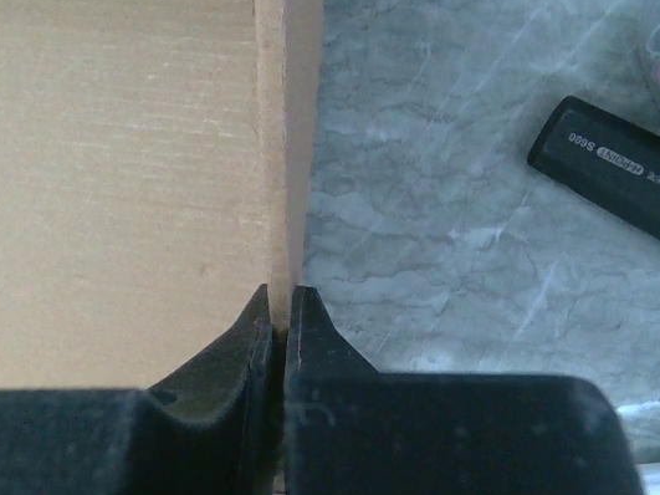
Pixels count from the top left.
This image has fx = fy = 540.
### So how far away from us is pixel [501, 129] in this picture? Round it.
About 0.18 meters.

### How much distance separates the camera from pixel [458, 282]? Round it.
About 0.19 meters.

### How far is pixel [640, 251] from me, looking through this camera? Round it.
About 0.18 meters.

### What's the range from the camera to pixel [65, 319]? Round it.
About 0.19 meters.

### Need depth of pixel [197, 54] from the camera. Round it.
About 0.16 meters.

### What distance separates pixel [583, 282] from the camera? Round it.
About 0.18 meters.

